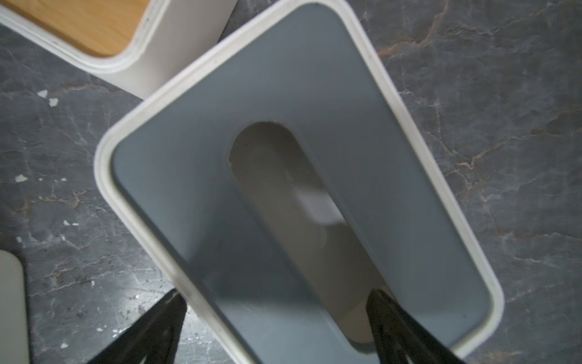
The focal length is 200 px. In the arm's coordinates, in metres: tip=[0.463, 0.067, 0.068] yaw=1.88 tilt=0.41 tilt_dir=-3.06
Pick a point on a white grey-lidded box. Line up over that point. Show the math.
White grey-lidded box: pixel (314, 94)
Going straight down, the gripper lands at: (281, 298)
Gap right in the picture ≈ 0.014 m
Gap up in the picture ≈ 0.086 m
Picture right, in the arm's axes = (cos(yaw), sin(yaw)) = (cos(1.88), sin(1.88)) = (-0.304, 0.953)
Picture up, in the arm's axes = (-sin(yaw), cos(yaw)) = (-0.953, -0.304)
Move = gap right × picture right + gap up × picture up = 0.014 × (-0.304, 0.953) + 0.086 × (-0.953, -0.304) = (-0.086, -0.013) m
New position = tip + move = (0.463, 0.067) + (-0.086, -0.013) = (0.377, 0.054) m
Distance to move = √((-0.086)² + (-0.013)²) = 0.087 m
Lined up before moving (within 0.02 m)? 0.087 ≥ 0.02, so no
